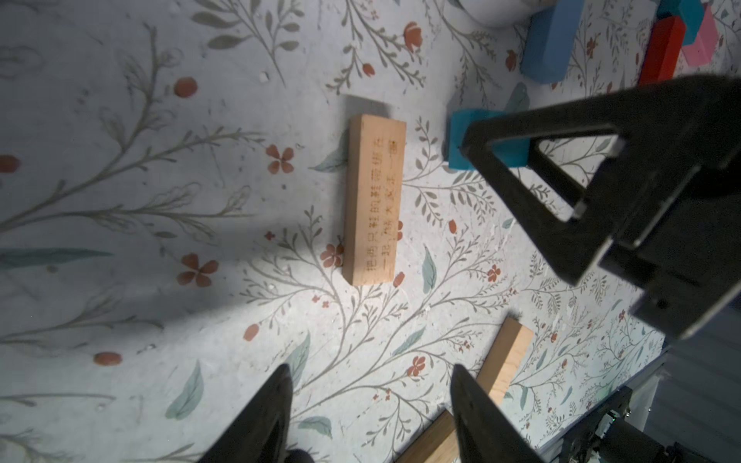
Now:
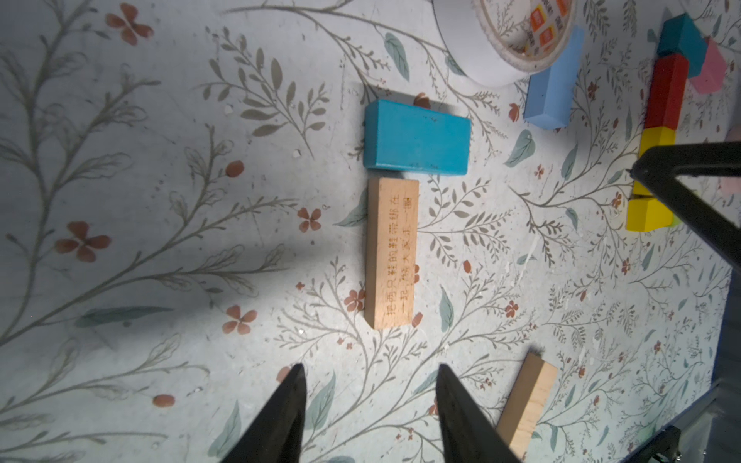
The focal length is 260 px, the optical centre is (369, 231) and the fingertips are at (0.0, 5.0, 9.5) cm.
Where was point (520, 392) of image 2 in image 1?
[496, 354]
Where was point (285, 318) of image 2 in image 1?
[252, 272]
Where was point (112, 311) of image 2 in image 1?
[30, 253]
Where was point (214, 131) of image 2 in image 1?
[155, 34]
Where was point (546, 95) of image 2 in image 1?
[546, 42]
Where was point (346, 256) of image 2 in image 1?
[323, 206]
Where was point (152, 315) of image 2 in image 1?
[86, 260]
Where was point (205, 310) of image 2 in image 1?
[154, 258]
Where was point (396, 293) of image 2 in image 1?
[378, 248]
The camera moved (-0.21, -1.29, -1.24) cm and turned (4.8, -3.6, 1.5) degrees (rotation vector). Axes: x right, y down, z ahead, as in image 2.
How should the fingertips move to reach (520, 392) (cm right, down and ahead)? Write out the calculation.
Match in image 1: (496, 354)
Lens distortion: small
Corrected for the turn = (496, 354) rotated by (-4.8, 3.6, -1.5) degrees = (527, 383)
Disparity in y = 383 - 392 = -9 px, too small to triangulate
Estimated depth ≈ 21.2 cm
Right of the camera ≈ 12.3 cm
Down from the camera ≈ 12.4 cm
Offset = (right, down, depth) - fingertips = (12.3, 12.4, 21.2) - (0.0, 5.0, 9.5) = (12.3, 7.4, 11.7) cm
Would the fingertips close on that exact spot? no
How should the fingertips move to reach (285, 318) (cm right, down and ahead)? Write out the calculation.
Match in image 1: (252, 272)
Lens distortion: small, but non-square pixels can throw off triangulation
Estimated depth ≈ 12.8 cm
Right of the camera ≈ -4.2 cm
Down from the camera ≈ 4.1 cm
Offset = (right, down, depth) - fingertips = (-4.2, 4.1, 12.8) - (0.0, 5.0, 9.5) = (-4.2, -0.9, 3.3) cm
Would the fingertips close on that exact spot? no
